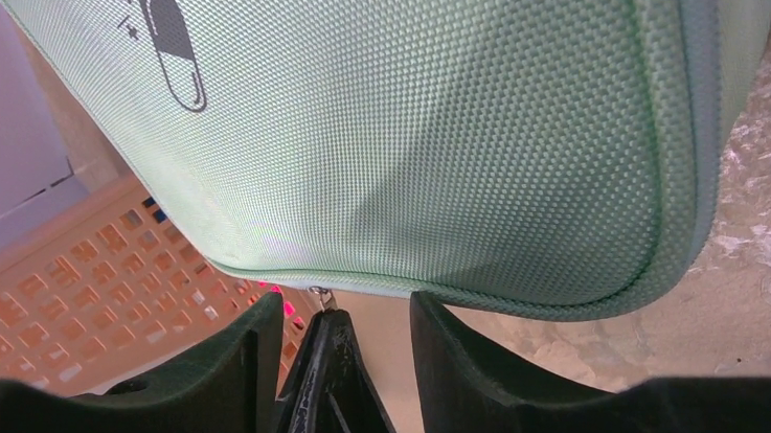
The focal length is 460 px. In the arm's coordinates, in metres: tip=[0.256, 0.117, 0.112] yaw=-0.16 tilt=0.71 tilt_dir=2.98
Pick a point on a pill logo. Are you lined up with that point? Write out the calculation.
Pill logo: pixel (166, 26)
Going straight down, the gripper lands at: (377, 270)
Gap right in the picture ~ -0.076 m
Gap up in the picture ~ 0.064 m
Picture right, in the arm's axes = (cos(yaw), sin(yaw)) = (cos(-0.16), sin(-0.16)) = (0.987, -0.159)
Picture up, in the arm's axes = (-sin(yaw), cos(yaw)) = (0.159, 0.987)
Move = gap right * picture right + gap up * picture up = -0.076 * (0.987, -0.159) + 0.064 * (0.159, 0.987) = (-0.065, 0.075) m
Goal = tip + move = (0.256, 0.117) + (-0.065, 0.075) = (0.191, 0.192) m
Length of the move = sqrt((-0.065)**2 + 0.075**2) = 0.099 m
Lined up (within 0.02 m)? 0.099 >= 0.02, so no
